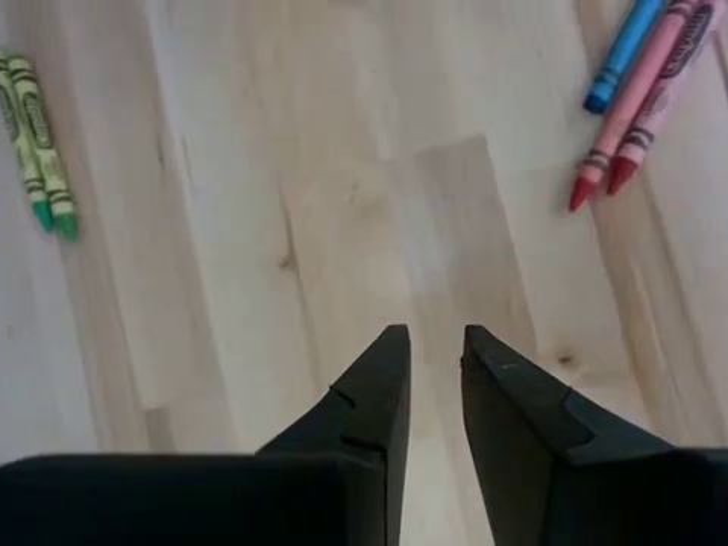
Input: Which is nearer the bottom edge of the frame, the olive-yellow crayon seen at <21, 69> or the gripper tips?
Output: the gripper tips
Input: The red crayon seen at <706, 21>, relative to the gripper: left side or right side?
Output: right
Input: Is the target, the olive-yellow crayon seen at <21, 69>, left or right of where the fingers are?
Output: left
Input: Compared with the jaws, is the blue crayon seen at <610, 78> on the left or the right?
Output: right
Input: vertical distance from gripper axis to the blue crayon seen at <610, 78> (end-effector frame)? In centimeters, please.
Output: up by 5.8
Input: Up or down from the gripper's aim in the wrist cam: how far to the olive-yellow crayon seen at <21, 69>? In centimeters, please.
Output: up by 6.3
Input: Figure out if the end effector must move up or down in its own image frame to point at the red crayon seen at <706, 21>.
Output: up
